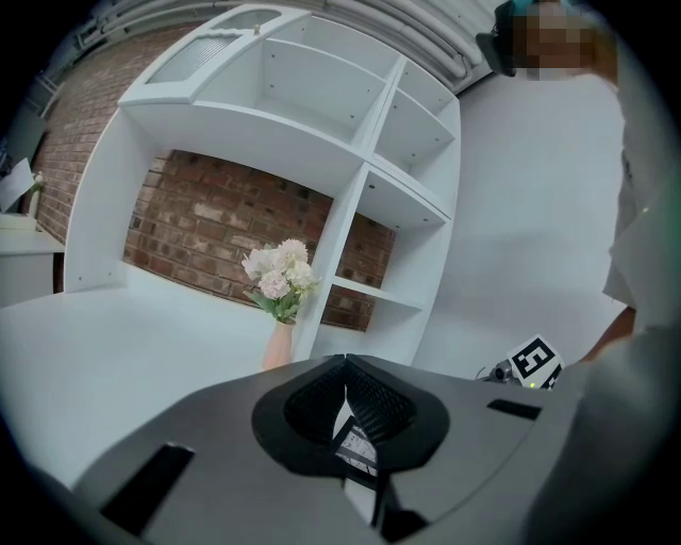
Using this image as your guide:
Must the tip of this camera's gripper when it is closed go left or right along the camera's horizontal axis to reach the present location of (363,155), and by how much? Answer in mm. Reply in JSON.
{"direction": "right", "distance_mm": 31}

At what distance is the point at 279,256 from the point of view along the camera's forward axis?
0.261 m

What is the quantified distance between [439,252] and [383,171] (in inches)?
9.97

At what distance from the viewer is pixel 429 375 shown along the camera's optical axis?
0.235 ft

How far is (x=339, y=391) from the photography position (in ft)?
0.312

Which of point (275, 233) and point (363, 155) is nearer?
point (363, 155)

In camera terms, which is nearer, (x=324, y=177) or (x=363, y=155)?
(x=363, y=155)

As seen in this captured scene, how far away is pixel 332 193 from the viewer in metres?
0.479

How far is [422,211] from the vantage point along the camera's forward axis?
38.3cm

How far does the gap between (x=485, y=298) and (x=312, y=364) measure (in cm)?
73.8

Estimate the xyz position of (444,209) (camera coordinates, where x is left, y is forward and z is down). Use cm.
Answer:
(-26.9, 37.7, -17.7)

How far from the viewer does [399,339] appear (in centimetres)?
43.8

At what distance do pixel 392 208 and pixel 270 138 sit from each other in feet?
1.163

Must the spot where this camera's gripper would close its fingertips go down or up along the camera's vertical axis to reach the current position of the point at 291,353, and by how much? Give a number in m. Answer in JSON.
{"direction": "down", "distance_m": 0.131}

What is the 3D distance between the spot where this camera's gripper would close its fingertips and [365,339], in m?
0.518

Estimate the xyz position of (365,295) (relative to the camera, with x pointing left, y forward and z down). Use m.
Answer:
(-0.091, 0.686, 0.090)

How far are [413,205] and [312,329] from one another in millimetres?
378

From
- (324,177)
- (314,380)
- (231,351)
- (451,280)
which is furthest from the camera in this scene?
(451,280)

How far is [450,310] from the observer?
2.146ft

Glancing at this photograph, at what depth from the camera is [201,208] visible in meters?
0.430

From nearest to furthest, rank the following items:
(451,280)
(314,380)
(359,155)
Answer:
1. (314,380)
2. (359,155)
3. (451,280)

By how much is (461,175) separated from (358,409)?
113.9 centimetres

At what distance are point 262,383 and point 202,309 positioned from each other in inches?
20.44

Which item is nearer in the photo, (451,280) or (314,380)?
(314,380)

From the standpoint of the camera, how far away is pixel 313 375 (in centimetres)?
7.6

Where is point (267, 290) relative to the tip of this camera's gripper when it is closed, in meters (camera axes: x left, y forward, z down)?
(0.118, 0.106, -0.031)

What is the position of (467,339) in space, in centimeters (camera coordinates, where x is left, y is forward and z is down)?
(-51.2, 54.8, 26.9)
